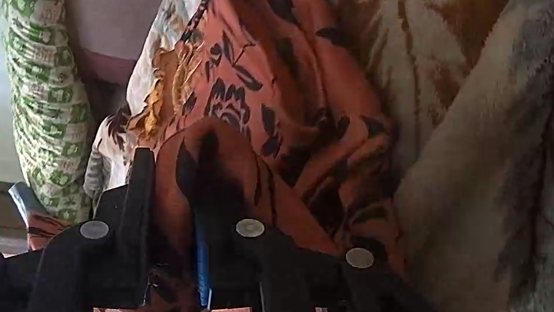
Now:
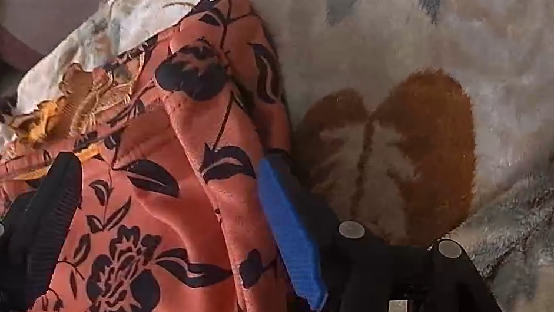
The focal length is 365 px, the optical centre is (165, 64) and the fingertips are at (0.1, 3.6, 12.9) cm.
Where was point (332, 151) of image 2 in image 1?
[373, 10]
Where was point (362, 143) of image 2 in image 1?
out of view
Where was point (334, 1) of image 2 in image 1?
out of view
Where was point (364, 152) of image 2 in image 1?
out of view
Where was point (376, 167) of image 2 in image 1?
[414, 5]
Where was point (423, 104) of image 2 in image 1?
out of view
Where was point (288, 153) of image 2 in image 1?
[336, 29]
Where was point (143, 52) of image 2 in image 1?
[205, 10]
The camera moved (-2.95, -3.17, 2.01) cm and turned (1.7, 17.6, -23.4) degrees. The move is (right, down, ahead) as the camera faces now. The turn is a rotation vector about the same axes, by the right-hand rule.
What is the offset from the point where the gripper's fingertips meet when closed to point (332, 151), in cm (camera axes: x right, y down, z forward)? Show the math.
Same point in image 1: (373, 10)
Lens distortion: too large to triangulate
Depth ≈ 16.3 cm
Right of the camera ≈ 8.3 cm
Down from the camera ≈ 4.3 cm
From the fingertips = (right, down, depth) − fingertips = (8.3, 4.3, 16.3) − (0.1, 3.6, 12.9) = (8.2, 0.7, 3.4) cm
If I closed now, would that point be between the fingertips? no
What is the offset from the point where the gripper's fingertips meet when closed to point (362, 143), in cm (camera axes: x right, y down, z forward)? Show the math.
Same point in image 1: out of view, so can't triangulate
Depth ≈ 15.4 cm
Right of the camera ≈ 9.5 cm
Down from the camera ≈ 3.8 cm
From the fingertips = (right, down, depth) − fingertips = (9.5, 3.8, 15.4) − (0.1, 3.6, 12.9) = (9.4, 0.2, 2.5) cm
If I closed now, would that point be between the fingertips? no
